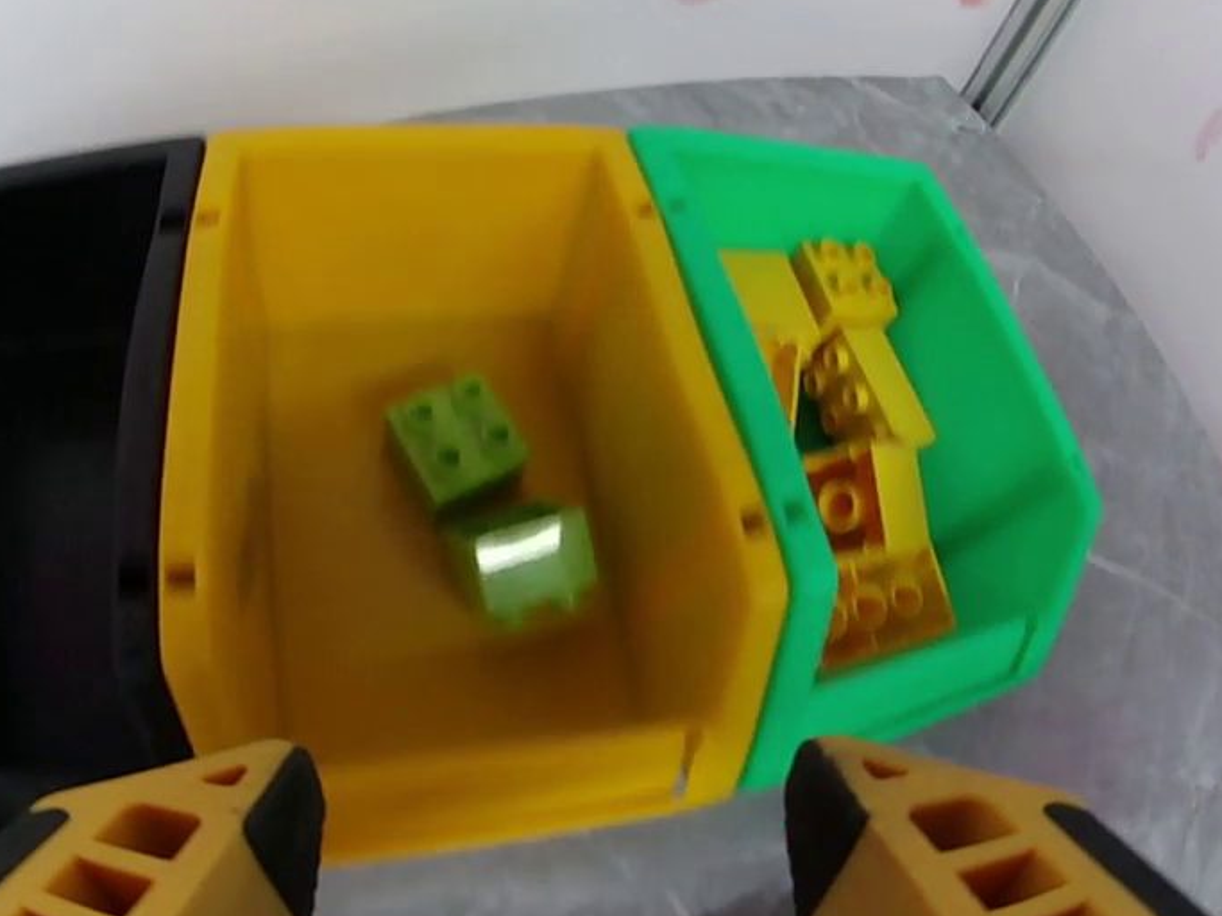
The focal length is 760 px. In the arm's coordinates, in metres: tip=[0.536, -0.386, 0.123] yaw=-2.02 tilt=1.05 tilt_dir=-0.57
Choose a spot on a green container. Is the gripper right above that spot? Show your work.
Green container: at (1009, 487)
Going straight down, the gripper lands at: (503, 797)
Error right in the image ≈ 0.156 m
Error up in the image ≈ 0.081 m
Image right, in the arm's axes = (cos(yaw), sin(yaw)) = (cos(-2.02), sin(-2.02)) = (-0.434, -0.901)
Image up, in the arm's axes = (-sin(yaw), cos(yaw)) = (0.901, -0.434)
Move = error right · image right + error up · image up = 0.156 · (-0.434, -0.901) + 0.081 · (0.901, -0.434) = (0.005, -0.176) m
Goal = tip + move = (0.536, -0.386) + (0.005, -0.176) = (0.541, -0.562) m
Distance to move = √(0.005² + (-0.176)²) = 0.176 m
Lined up (within 0.02 m)? 0.176 ≥ 0.02, so no
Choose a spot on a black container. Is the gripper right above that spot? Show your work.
Black container: at (20, 287)
Going straight down, the gripper lands at: (503, 797)
Error right in the image ≈ -0.164 m
Error up in the image ≈ 0.128 m
Image right, in the arm's axes = (cos(yaw), sin(yaw)) = (cos(-2.02), sin(-2.02)) = (-0.434, -0.901)
Image up, in the arm's axes = (-sin(yaw), cos(yaw)) = (0.901, -0.434)
Move = error right · image right + error up · image up = -0.164 · (-0.434, -0.901) + 0.128 · (0.901, -0.434) = (0.187, 0.092) m
Goal = tip + move = (0.536, -0.386) + (0.187, 0.092) = (0.723, -0.294) m
Distance to move = √(0.187² + 0.092²) = 0.208 m
Lined up (within 0.02 m)? 0.208 ≥ 0.02, so no
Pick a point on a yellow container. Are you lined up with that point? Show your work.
Yellow container: at (367, 265)
Going straight down, the gripper lands at: (503, 797)
Error right in the image ≈ -0.046 m
Error up in the image ≈ 0.151 m
Image right, in the arm's axes = (cos(yaw), sin(yaw)) = (cos(-2.02), sin(-2.02)) = (-0.434, -0.901)
Image up, in the arm's axes = (-sin(yaw), cos(yaw)) = (0.901, -0.434)
Move = error right · image right + error up · image up = -0.046 · (-0.434, -0.901) + 0.151 · (0.901, -0.434) = (0.156, -0.024) m
Goal = tip + move = (0.536, -0.386) + (0.156, -0.024) = (0.692, -0.410) m
Distance to move = √(0.156² + (-0.024)²) = 0.158 m
Lined up (within 0.02 m)? 0.158 ≥ 0.02, so no
